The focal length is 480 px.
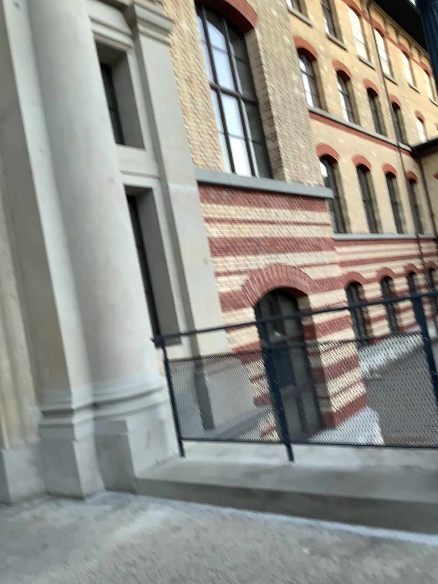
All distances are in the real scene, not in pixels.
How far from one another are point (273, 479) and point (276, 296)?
3.88 feet

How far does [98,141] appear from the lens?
4344mm

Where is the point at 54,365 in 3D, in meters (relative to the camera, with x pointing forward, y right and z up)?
(4.27, -1.44, -0.70)

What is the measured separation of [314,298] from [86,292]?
2.04 m

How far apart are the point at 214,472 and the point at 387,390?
133 cm

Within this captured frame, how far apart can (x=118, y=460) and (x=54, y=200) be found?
2.32 meters

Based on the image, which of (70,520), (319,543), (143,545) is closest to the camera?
(319,543)

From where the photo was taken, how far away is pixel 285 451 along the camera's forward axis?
3.40 meters

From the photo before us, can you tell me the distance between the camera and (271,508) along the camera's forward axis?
2967 millimetres

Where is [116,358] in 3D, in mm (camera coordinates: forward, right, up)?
(4207, -881, -629)

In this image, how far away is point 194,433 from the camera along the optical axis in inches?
156

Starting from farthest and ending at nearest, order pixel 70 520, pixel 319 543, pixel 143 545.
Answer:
1. pixel 70 520
2. pixel 143 545
3. pixel 319 543

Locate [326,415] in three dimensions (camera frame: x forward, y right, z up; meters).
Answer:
(3.22, 0.72, -0.86)

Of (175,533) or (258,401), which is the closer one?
(175,533)

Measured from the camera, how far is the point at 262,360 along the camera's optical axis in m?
3.46

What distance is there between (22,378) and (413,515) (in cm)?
335

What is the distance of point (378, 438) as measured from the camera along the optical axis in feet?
9.78

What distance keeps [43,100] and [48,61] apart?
1.14ft

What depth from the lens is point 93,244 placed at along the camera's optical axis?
4.22 m

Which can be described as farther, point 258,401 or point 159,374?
point 159,374

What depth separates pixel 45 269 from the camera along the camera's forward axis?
14.0 feet

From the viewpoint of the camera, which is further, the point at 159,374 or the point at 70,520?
the point at 159,374

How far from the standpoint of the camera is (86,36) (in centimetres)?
449
